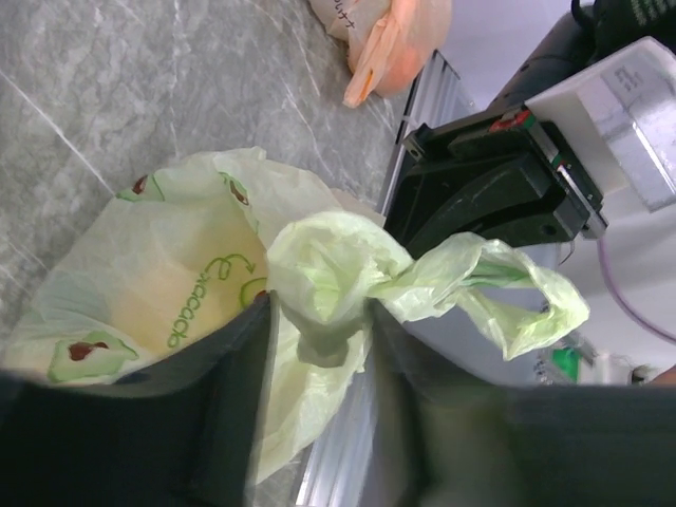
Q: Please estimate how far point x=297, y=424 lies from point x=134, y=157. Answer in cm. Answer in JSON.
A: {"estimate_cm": 26.7}
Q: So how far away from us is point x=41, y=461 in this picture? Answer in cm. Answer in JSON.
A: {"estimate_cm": 3.7}
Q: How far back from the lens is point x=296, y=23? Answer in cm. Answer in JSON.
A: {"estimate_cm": 49.1}
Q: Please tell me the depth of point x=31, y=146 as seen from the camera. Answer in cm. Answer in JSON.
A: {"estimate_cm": 30.4}
